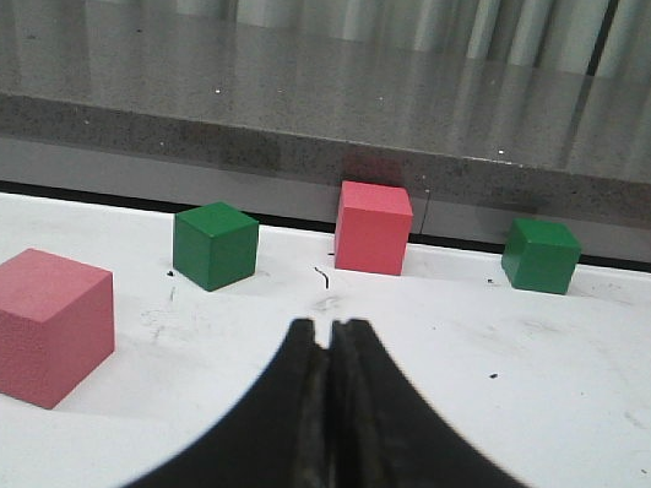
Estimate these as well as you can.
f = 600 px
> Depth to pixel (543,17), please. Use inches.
43.8
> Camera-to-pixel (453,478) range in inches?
2.7
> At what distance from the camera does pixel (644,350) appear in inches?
18.9
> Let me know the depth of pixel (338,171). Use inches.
22.2
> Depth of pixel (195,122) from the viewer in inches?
21.4
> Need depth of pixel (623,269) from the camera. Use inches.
23.9
